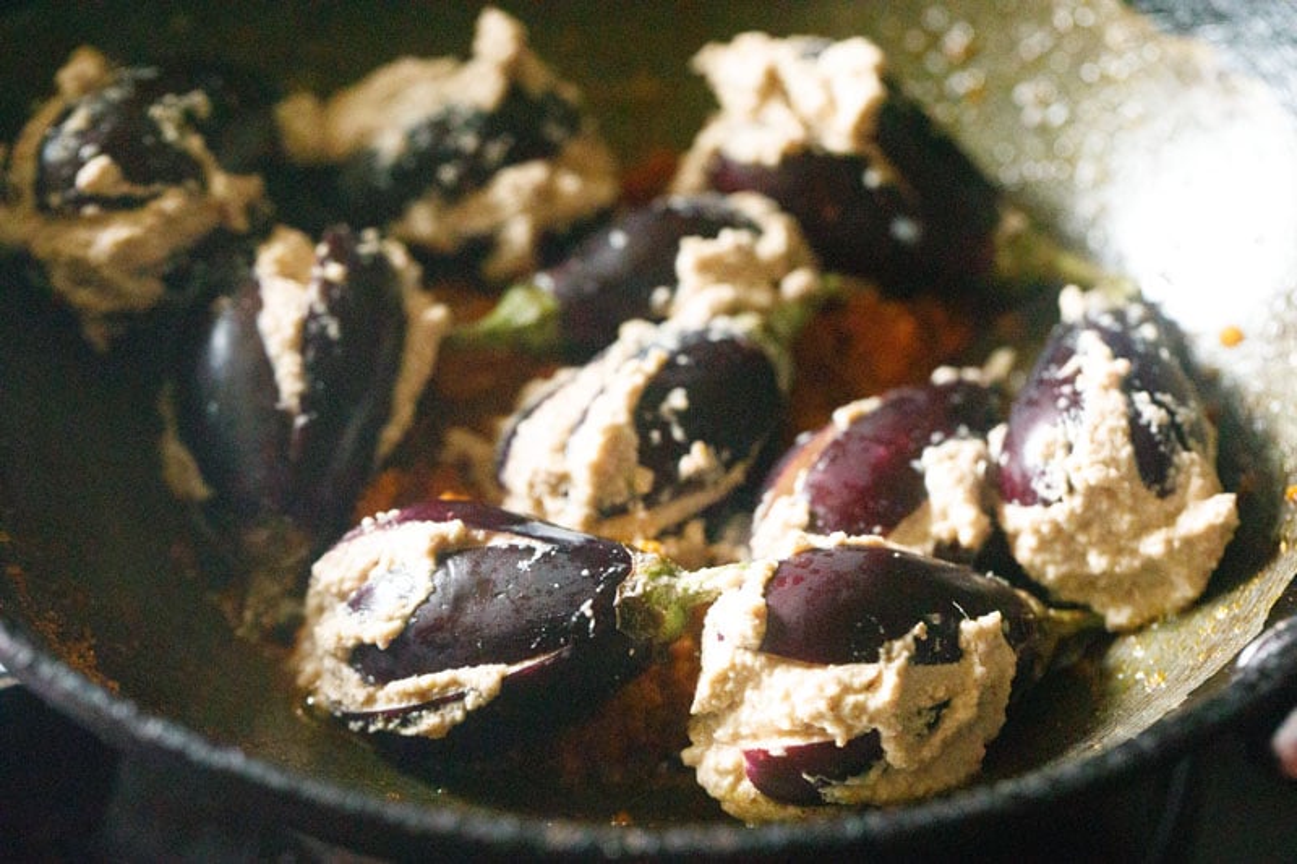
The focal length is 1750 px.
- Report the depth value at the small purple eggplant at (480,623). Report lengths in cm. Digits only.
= 33.2
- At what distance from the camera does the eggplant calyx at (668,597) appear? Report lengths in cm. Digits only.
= 33.4
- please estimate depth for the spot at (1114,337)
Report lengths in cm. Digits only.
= 36.9
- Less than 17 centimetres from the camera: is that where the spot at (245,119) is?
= no
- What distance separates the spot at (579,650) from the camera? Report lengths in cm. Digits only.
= 33.1
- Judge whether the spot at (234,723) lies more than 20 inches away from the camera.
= no
